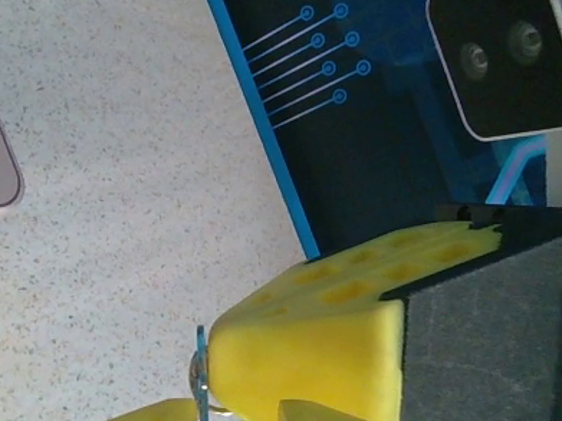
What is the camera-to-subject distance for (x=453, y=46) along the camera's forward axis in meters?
0.151

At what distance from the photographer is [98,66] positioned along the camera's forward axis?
458 millimetres

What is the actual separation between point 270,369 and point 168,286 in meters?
0.351

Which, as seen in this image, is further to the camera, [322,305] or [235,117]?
[235,117]

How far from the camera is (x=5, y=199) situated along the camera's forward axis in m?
0.236

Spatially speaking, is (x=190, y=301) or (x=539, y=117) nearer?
(x=539, y=117)

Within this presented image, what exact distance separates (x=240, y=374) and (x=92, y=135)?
358 millimetres

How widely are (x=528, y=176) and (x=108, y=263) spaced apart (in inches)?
17.92

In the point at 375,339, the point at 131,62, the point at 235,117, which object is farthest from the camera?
the point at 235,117

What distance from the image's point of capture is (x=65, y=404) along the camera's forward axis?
32.4cm

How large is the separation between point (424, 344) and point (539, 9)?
7.6cm

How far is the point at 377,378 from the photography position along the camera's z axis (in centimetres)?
9.6

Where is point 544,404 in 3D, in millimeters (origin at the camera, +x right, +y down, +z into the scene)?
(48, 36, 106)

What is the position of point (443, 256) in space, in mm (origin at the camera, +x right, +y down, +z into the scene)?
(33, 9, 117)

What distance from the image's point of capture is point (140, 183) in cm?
45.5

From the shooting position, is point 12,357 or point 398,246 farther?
point 12,357

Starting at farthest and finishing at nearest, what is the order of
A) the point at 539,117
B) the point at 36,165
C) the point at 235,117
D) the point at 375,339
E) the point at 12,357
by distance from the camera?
the point at 235,117 > the point at 36,165 > the point at 12,357 > the point at 539,117 > the point at 375,339

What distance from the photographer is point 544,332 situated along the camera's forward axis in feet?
0.346

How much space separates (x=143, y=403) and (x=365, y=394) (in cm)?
31.8

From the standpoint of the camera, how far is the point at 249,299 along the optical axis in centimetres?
12.3

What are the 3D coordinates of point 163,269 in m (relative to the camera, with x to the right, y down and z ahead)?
(-0.095, 0.047, 0.442)

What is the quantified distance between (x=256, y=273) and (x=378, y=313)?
470mm

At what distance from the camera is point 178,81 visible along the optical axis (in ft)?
1.839
